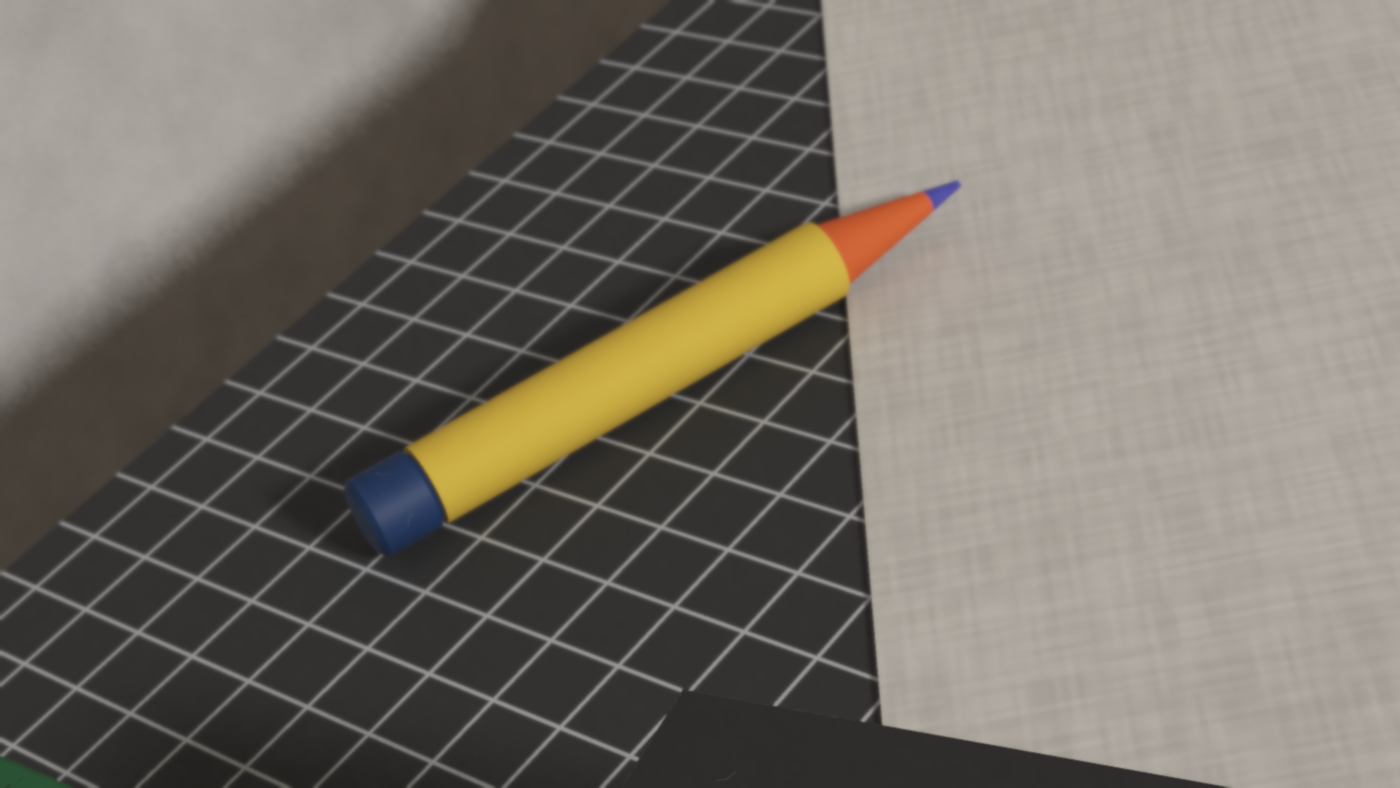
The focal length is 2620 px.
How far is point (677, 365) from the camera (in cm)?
39.1
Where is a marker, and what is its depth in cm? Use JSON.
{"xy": [624, 373], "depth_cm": 38.8}
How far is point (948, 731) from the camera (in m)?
0.328
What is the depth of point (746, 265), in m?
0.398
